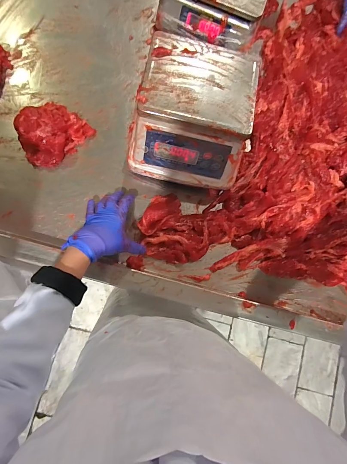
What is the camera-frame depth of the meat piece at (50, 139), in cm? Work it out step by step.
Edges: (28, 162), (82, 118)
Actual size across the view ≈ 14.7 cm
Size in pixels = √((82 − 28)² + (162 − 118)²) = 70 px
Focal length ≈ 270 px
Depth = focal length × actual size ÷ size in pixels = 270 × 14.7 ÷ 70 = 56.7 cm
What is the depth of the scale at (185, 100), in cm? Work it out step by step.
Edges: (207, 42), (173, 182)
Actual size across the view ≈ 28.9 cm
Size in pixels = √((207 − 173)² + (182 − 42)²) = 144 px
Depth = focal length × actual size ÷ size in pixels = 270 × 28.9 ÷ 144 = 54.2 cm
